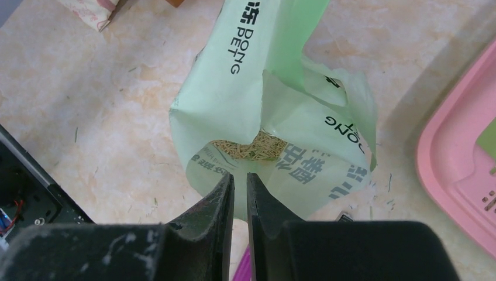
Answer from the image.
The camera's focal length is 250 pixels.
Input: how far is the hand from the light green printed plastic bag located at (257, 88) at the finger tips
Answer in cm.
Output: 5.5cm.
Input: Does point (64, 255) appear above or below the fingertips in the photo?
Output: Below.
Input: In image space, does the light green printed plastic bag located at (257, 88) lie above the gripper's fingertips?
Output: Yes.
